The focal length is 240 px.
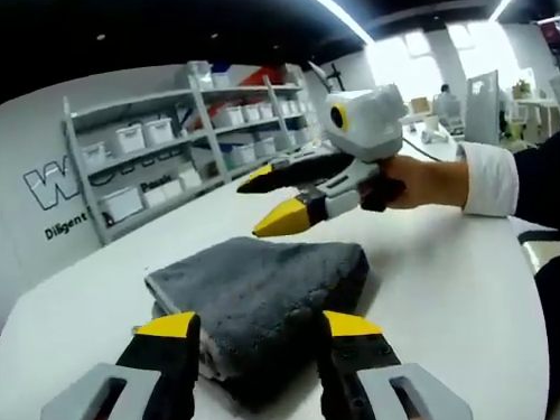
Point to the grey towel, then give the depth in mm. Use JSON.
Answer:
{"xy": [261, 299], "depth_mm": 154}

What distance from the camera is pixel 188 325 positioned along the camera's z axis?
9.1 centimetres

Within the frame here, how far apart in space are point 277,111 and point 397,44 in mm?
3816

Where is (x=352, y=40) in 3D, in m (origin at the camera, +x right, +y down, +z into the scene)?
(1.959, -4.240, 4.698)

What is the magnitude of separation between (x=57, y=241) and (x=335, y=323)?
2.867 metres

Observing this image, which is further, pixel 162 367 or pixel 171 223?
pixel 171 223

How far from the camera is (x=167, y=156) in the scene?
2882mm

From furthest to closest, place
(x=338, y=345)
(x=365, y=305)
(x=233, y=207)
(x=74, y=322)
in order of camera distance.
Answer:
(x=233, y=207)
(x=74, y=322)
(x=365, y=305)
(x=338, y=345)

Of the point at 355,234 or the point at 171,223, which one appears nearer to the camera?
the point at 355,234

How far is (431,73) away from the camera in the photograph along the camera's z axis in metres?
4.128

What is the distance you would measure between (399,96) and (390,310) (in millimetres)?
203

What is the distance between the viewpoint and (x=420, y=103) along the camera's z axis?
3.366m

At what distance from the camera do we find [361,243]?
308mm

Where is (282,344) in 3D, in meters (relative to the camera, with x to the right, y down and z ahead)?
(0.004, 0.083, 0.130)

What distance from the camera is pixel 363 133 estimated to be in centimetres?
21.1

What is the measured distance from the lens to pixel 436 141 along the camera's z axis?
2.574 ft

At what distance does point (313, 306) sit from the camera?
0.147 metres

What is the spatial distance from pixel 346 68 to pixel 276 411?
268.84 inches

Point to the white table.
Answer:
(451, 311)
